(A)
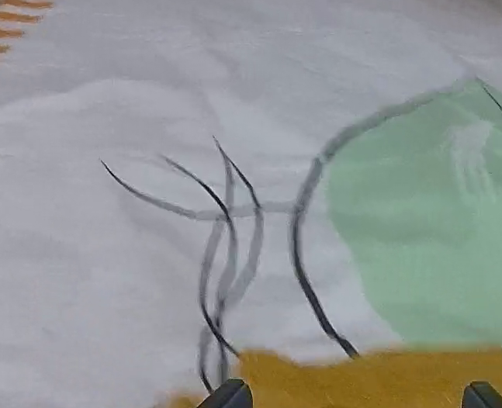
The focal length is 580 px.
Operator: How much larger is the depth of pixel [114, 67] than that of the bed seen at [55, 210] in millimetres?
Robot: 120 millimetres.
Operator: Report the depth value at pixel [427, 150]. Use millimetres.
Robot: 301 millimetres.
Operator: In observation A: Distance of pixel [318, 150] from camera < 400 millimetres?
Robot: Yes.
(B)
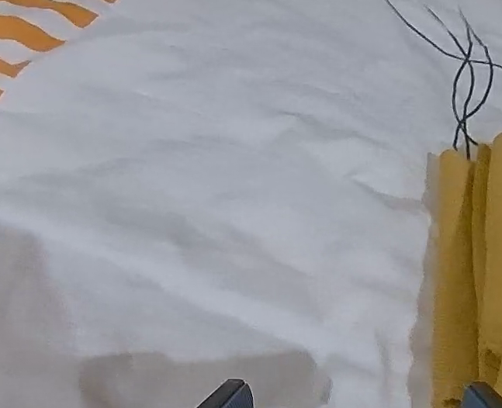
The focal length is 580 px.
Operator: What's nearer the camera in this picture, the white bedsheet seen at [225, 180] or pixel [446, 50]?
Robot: The white bedsheet seen at [225, 180].
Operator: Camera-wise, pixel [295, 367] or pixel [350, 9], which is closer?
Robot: Pixel [295, 367].
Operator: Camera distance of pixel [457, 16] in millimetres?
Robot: 389 millimetres.
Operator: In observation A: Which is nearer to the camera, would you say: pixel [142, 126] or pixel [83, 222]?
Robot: Pixel [83, 222].
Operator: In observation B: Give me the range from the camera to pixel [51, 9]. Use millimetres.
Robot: 332 millimetres.
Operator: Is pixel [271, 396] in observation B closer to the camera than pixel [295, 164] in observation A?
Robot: Yes.
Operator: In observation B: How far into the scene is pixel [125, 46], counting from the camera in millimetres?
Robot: 314 millimetres.
